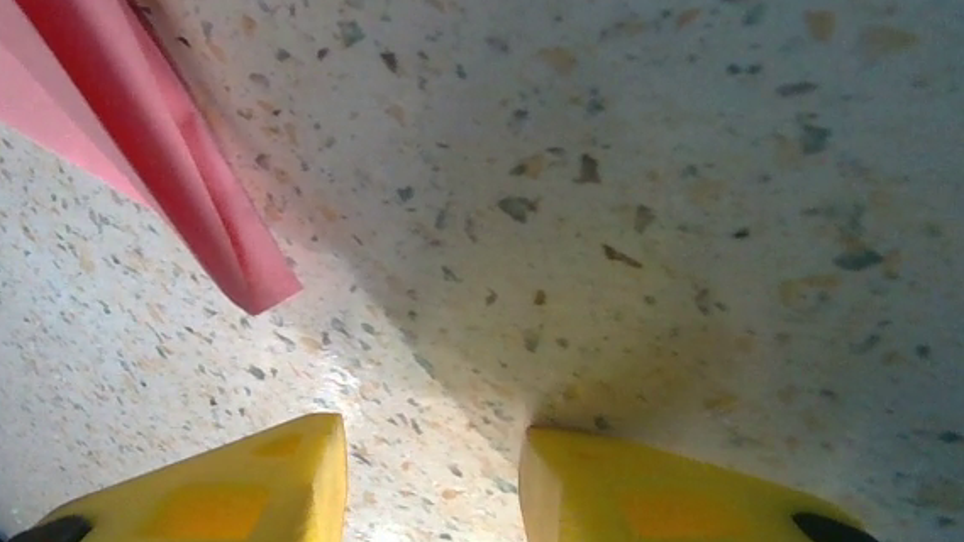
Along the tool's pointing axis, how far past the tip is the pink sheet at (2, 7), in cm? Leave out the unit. 3
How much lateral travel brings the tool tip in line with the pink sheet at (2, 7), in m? left 0.06
